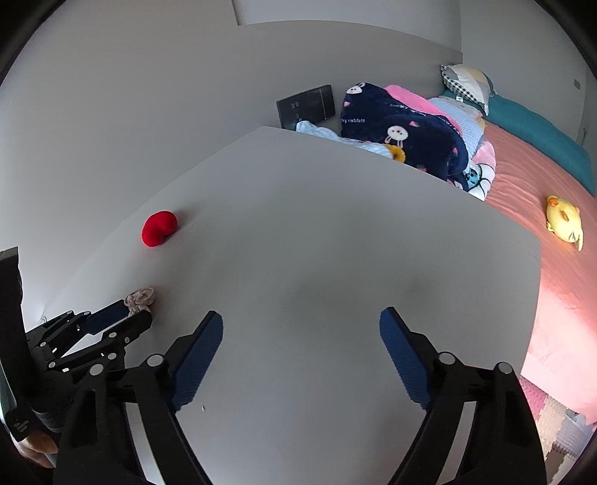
Q1. Who's farther from the camera here, the spot at pixel (x=446, y=285) or the spot at pixel (x=257, y=166)?
A1. The spot at pixel (x=257, y=166) is deeper.

Q2. Calculate the distance from the spot at pixel (x=113, y=202) to the spot at pixel (x=224, y=360). (in cm)
A2. Estimated: 30.7 cm.

Q3. From where the camera sits, does the spot at pixel (x=224, y=360) lie nearer than the spot at pixel (x=467, y=211)?
A3. yep

Q4. Which sits in front relative to the camera, the spot at pixel (x=295, y=242) or the spot at pixel (x=113, y=202)?
A4. The spot at pixel (x=295, y=242) sits closer.

